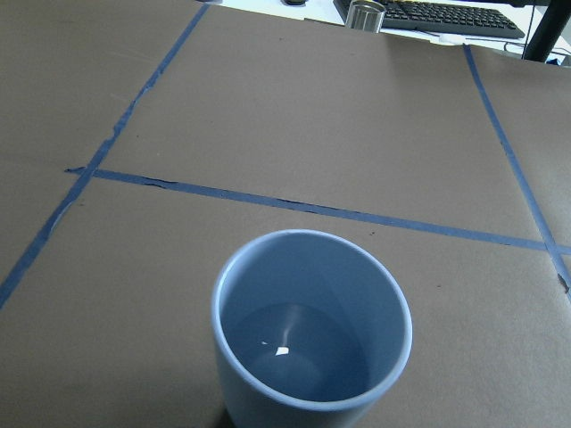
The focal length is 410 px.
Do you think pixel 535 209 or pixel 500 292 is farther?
pixel 535 209

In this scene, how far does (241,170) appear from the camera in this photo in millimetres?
371

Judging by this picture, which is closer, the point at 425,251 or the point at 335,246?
the point at 335,246

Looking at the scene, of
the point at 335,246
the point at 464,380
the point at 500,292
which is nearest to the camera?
the point at 335,246

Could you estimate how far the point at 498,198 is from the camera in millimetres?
389

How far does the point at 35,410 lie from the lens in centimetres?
21.6

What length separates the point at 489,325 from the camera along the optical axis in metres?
0.29

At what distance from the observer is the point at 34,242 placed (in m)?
0.29

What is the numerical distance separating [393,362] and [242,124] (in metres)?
0.32

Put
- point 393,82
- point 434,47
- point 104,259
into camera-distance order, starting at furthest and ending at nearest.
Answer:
point 434,47, point 393,82, point 104,259

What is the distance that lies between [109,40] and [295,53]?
0.23 m

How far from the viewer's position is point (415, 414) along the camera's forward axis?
0.786ft

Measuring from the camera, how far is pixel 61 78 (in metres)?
0.44

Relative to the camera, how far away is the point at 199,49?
0.52m

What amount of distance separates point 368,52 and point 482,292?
396 millimetres

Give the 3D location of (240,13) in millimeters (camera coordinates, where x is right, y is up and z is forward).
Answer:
(-69, 297, 615)

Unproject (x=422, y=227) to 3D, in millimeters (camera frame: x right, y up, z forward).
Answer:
(115, -13, 348)

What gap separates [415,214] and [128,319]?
0.798 feet

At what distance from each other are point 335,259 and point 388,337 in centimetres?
4.0

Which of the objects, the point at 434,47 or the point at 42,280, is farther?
the point at 434,47

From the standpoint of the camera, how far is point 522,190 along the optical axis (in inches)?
15.85

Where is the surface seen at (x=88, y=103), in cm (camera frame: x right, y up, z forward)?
(-19.8, 10.9, 41.3)

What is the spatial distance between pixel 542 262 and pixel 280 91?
1.033 feet
